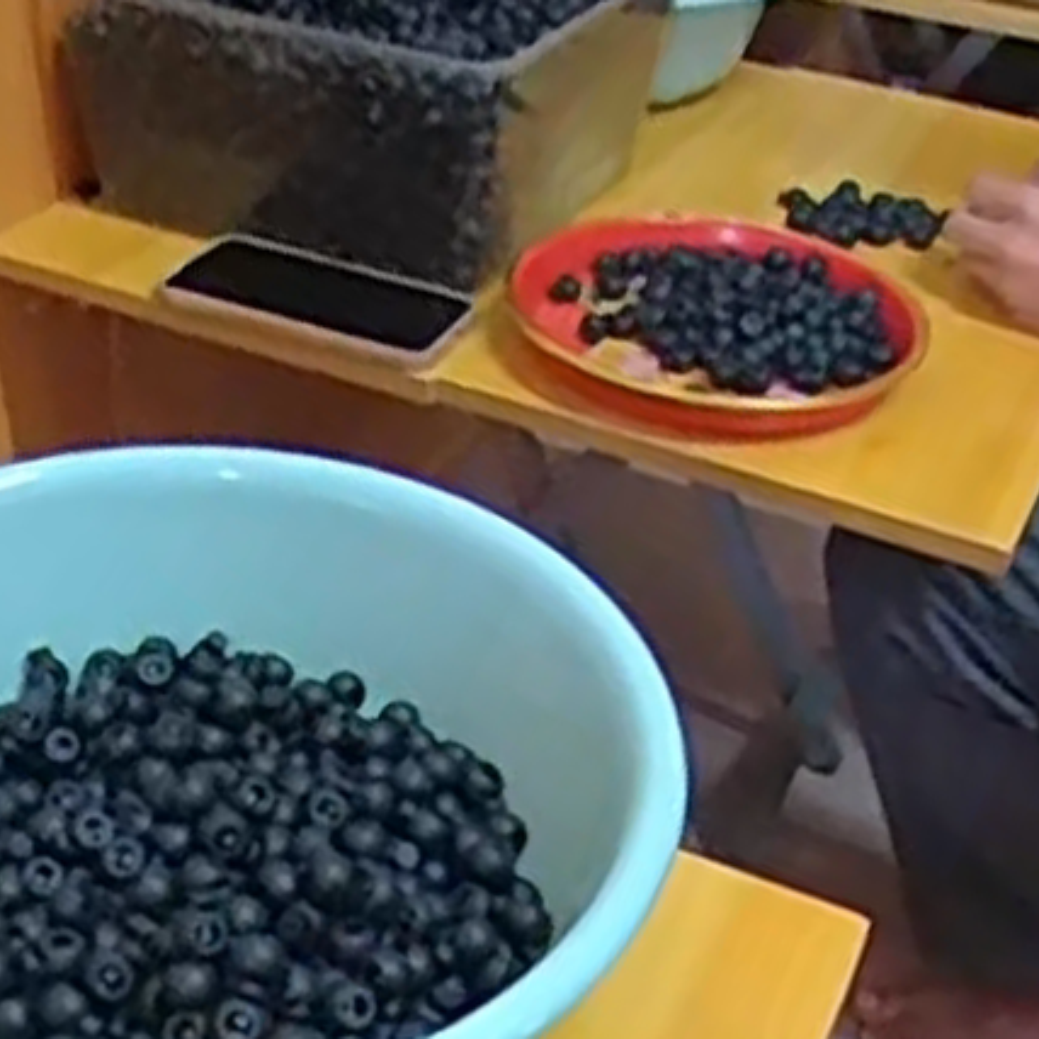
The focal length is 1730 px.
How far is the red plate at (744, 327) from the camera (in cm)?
93.4
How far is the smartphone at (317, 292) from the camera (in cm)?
94.2
